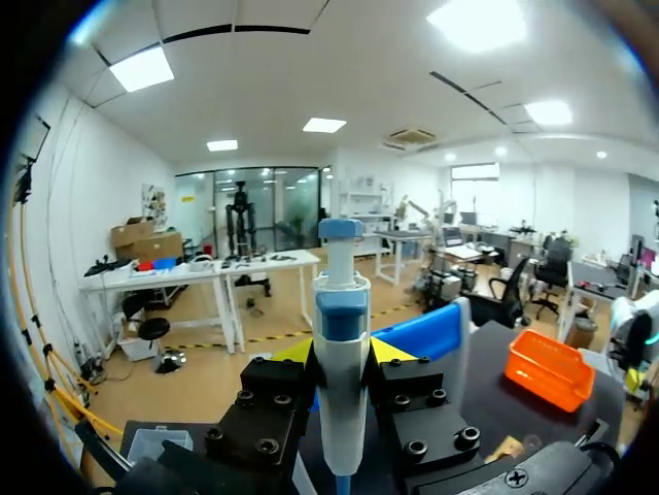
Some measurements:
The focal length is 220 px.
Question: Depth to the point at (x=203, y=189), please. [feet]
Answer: ~15.0 ft

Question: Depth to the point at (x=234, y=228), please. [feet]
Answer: ~9.2 ft

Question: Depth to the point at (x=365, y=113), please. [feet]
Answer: ~9.2 ft

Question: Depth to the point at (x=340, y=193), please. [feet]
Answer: ~15.3 ft

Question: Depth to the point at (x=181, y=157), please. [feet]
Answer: ~12.2 ft

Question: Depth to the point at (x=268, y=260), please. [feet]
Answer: ~5.8 ft

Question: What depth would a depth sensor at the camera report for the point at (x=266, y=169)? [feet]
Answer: ~16.9 ft

